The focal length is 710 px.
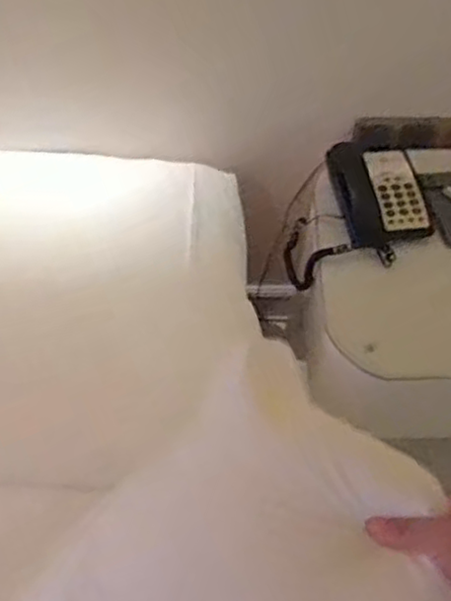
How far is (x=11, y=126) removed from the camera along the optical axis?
1.98 m

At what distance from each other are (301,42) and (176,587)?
1466 mm

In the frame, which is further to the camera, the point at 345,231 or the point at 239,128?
the point at 239,128

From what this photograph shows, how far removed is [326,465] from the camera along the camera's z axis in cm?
59.0

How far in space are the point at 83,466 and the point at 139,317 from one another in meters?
0.28

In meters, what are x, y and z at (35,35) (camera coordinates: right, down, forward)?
(-0.498, -0.692, 1.869)

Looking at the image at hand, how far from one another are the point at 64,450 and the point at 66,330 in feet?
0.78

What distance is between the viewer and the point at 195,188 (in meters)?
1.36

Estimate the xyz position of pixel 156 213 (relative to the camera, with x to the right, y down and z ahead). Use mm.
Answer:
(-126, -157, 1303)

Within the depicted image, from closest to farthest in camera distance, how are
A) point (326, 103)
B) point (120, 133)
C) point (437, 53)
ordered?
point (437, 53), point (326, 103), point (120, 133)

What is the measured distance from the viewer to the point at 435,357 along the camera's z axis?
5.075 feet

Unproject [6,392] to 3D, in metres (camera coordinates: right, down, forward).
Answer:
(-0.357, 0.149, 1.137)

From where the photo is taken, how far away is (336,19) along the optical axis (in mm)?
1680

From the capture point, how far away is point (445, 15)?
1.56 metres

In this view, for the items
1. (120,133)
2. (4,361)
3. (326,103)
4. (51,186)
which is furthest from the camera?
(120,133)

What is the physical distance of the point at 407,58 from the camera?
5.462ft

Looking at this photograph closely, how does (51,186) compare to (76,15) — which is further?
(76,15)

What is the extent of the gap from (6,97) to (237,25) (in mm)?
655

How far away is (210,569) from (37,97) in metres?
1.65

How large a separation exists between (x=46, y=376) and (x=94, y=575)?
58.6 cm

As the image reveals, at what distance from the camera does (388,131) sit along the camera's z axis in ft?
4.78

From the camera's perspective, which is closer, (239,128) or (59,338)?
(59,338)

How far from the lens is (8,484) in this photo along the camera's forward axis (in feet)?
3.31
